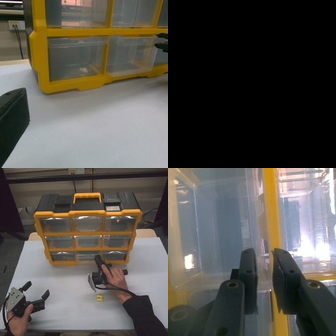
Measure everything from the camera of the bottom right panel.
Which is the more distant of the point at column 282, row 321 and the point at column 286, row 265?
point at column 282, row 321

Find the depth of the point at column 181, row 273. In centimetres, please.
12.5

The point at column 268, row 208 and the point at column 252, row 286: which one is nearer to the camera?
point at column 252, row 286

Which one's nearer, the point at column 287, row 270 or the point at column 271, row 189?
point at column 287, row 270

